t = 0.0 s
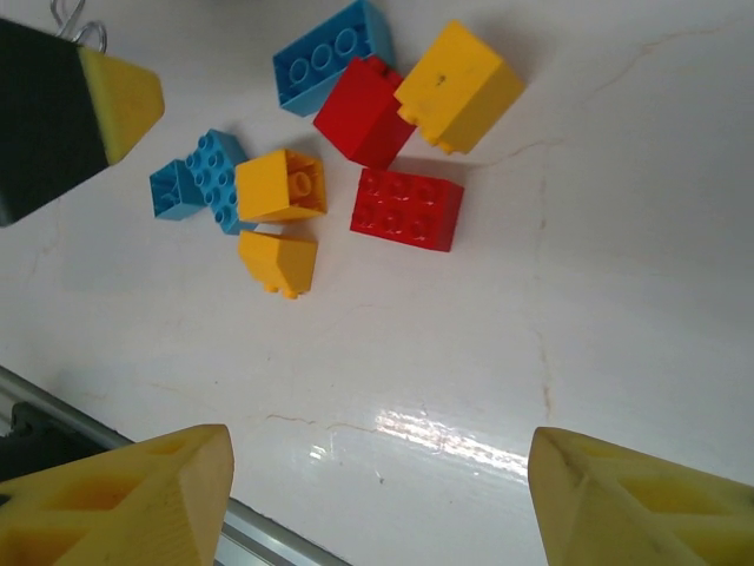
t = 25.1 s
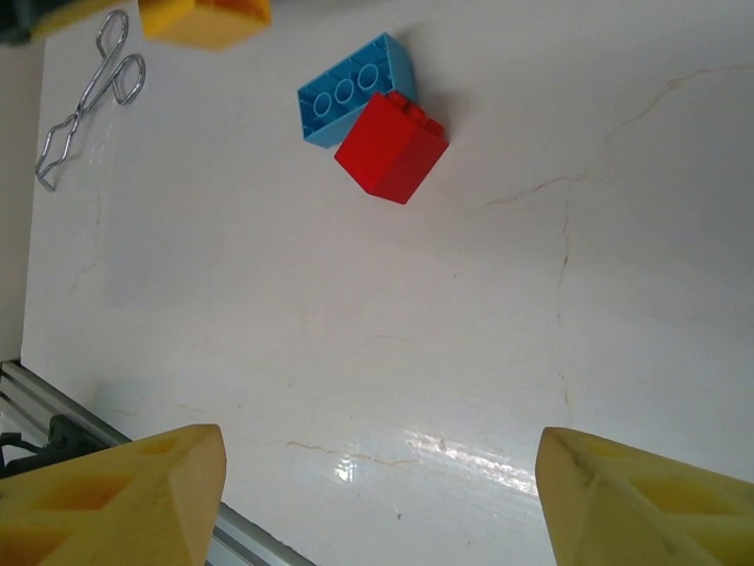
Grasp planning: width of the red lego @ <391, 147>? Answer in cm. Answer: I'd estimate 4.2 cm.
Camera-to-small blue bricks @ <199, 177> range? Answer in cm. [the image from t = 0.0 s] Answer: 29.5 cm.
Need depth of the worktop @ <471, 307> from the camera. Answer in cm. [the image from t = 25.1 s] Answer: It's roughly 21.9 cm from the lens.
